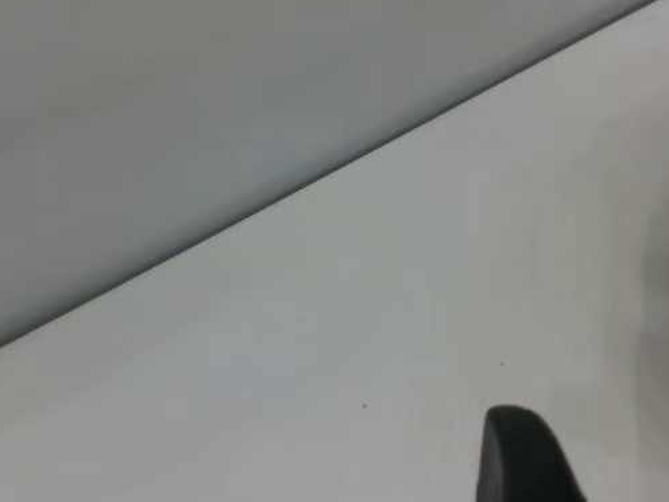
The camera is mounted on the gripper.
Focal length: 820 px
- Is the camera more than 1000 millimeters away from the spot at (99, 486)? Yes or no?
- no
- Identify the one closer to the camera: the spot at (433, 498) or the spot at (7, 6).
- the spot at (7, 6)
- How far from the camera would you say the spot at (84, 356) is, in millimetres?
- approx. 425 millimeters
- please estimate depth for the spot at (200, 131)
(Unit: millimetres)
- approx. 404 millimeters
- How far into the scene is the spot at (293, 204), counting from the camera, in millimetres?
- approx. 469 millimeters
